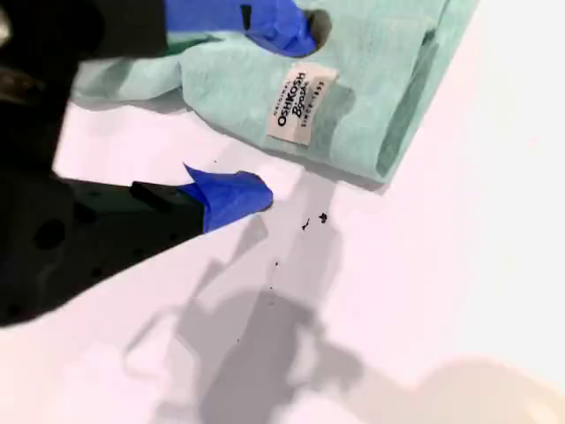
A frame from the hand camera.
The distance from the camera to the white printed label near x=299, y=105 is ten centimetres.
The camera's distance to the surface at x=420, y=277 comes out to nine centimetres.
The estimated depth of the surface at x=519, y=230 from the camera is eight centimetres.
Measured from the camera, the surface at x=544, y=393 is seven centimetres away.
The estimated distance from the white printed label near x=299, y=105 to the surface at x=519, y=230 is six centimetres.
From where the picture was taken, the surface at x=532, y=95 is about eight centimetres away.
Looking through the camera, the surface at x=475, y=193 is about eight centimetres away.
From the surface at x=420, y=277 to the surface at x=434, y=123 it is four centimetres.
